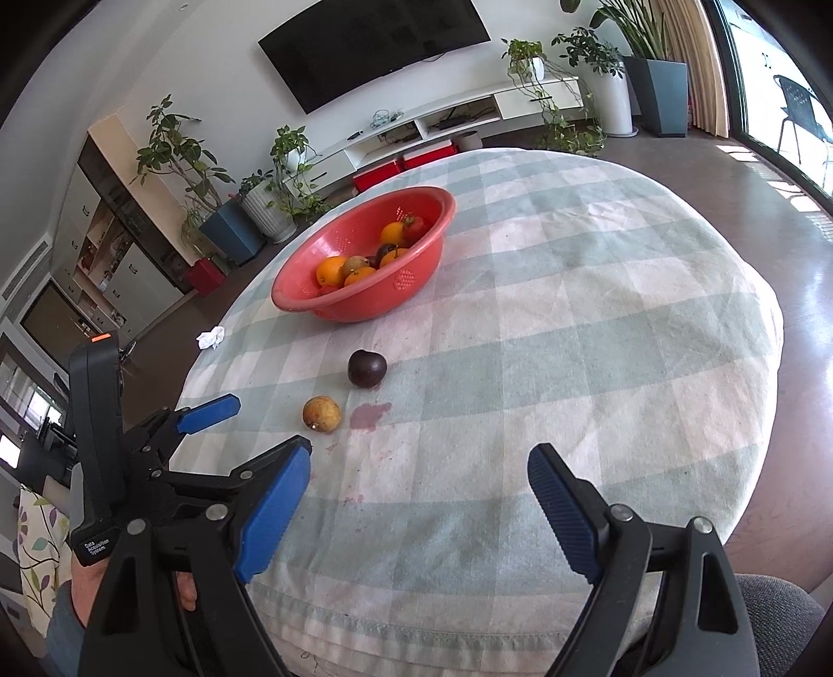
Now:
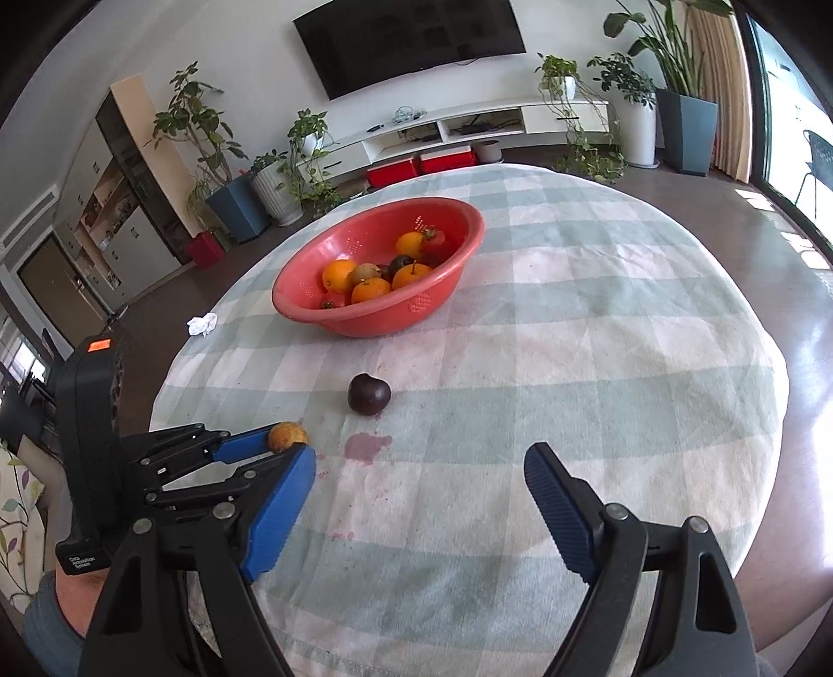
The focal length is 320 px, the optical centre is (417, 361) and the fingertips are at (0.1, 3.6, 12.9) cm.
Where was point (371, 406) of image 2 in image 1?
[369, 378]
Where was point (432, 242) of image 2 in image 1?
[412, 228]
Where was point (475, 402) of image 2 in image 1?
[464, 361]
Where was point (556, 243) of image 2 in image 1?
[529, 212]
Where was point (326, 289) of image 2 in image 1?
[320, 284]
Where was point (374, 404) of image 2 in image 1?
[372, 376]
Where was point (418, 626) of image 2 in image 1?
[428, 575]
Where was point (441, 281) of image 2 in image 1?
[419, 255]
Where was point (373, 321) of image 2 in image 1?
[363, 302]
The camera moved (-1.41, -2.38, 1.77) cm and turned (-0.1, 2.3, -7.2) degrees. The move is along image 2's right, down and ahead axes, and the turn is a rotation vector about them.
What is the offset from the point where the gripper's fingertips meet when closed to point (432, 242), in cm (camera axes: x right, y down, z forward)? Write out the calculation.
In image 1: (412, 228)
Lens distortion: small
Corrected for the turn = (412, 228) rotated by (0.1, -2.3, 7.2) degrees = (416, 227)
Parallax in x = 416 - 432 = -16 px
Pixels from centre = 416 - 417 = -1 px
Depth = (focal length * move right - pixels from centre * move ahead) / parallax = (320 * (-1.41) - (-1) * 1.77) / (-16) = (-451.2 - (-1.77)) / (-16) = -449.43 / (-16) = 28.1 cm
Right of the camera ~ 1.4 cm
Down from the camera ~ -11.0 cm
From the fingertips = (right, down, depth) - fingertips = (1.4, -11.0, 28.1) - (0.1, 3.6, 12.9) = (1.3, -14.6, 15.2) cm
Between the fingers? no
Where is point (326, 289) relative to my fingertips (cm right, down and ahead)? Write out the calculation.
In image 1: (320, 284)
Lens distortion: too large to triangulate
Depth by eye ~ 32.3 cm
Right of the camera ~ -9.7 cm
Down from the camera ~ -7.7 cm
From the fingertips = (right, down, depth) - fingertips = (-9.7, -7.7, 32.3) - (0.1, 3.6, 12.9) = (-9.8, -11.3, 19.4) cm
Between the fingers? no
